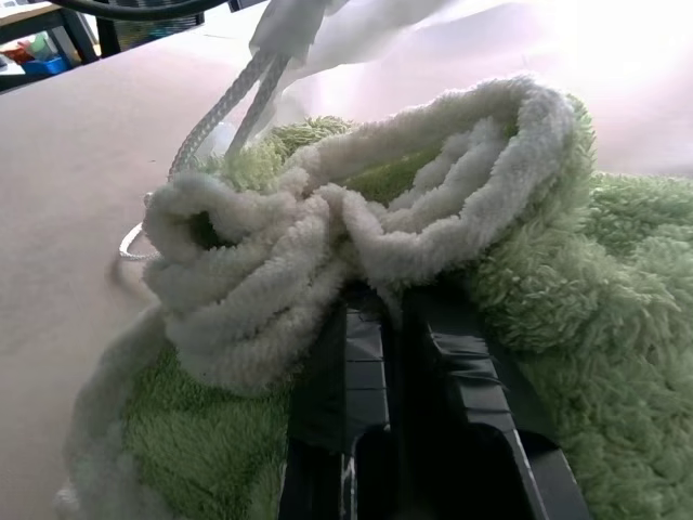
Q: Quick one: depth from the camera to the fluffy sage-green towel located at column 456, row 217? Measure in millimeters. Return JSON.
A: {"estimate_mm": 72}
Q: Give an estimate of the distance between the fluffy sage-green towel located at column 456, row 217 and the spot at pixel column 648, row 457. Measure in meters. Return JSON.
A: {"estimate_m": 0.048}
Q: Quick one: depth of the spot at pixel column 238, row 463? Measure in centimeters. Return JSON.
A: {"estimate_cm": 7.8}
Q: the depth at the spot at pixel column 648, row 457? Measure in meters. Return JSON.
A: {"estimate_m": 0.065}
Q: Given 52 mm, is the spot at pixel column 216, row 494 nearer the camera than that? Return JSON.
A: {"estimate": false}
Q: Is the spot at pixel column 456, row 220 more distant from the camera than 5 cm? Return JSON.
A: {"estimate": true}
